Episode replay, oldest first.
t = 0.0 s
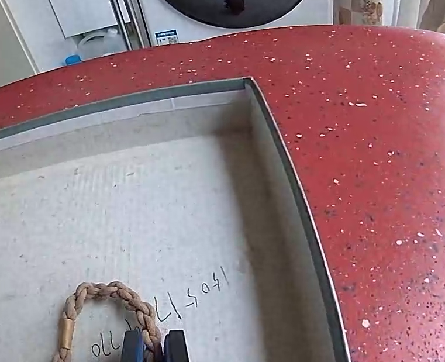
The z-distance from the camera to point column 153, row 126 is 201 mm.
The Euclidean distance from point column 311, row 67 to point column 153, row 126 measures 138 mm.
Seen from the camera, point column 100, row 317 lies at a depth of 135 mm.
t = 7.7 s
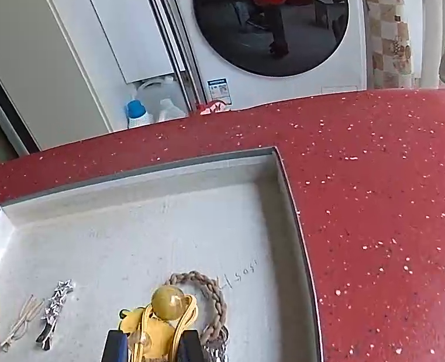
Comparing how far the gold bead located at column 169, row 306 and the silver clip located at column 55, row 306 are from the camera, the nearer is the gold bead.
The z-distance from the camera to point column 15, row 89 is 909 mm.
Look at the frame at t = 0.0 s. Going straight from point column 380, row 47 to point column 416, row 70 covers 42 mm.
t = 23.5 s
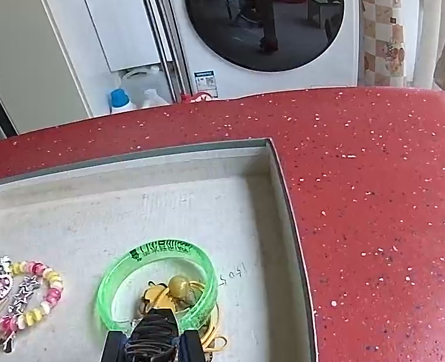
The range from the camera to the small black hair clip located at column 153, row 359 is 96 mm.
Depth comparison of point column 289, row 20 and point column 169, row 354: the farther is point column 289, row 20.
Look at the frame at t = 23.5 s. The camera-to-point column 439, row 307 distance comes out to 196 mm.
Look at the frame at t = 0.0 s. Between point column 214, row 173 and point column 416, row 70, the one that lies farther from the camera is point column 416, row 70.
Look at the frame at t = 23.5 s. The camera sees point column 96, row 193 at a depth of 302 mm.
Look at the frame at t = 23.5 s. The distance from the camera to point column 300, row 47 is 1133 mm.
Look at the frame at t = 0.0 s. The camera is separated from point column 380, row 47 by 288 mm.
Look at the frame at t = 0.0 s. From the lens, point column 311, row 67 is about 264 mm away.
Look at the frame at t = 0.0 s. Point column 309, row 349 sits 117 mm from the camera.
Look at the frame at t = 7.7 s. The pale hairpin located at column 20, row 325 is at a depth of 244 mm.
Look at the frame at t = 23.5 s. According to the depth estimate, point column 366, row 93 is 393 mm from the camera.
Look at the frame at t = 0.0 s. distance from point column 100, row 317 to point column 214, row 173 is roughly 91 mm
